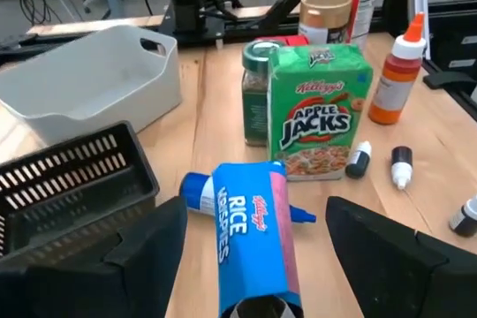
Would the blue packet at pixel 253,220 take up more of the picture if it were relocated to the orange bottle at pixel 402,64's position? No.
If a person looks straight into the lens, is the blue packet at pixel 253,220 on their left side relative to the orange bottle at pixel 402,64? No.
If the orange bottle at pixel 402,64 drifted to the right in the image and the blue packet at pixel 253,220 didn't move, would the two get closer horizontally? No.
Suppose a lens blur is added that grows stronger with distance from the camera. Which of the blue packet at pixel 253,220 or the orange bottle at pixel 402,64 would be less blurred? The blue packet.
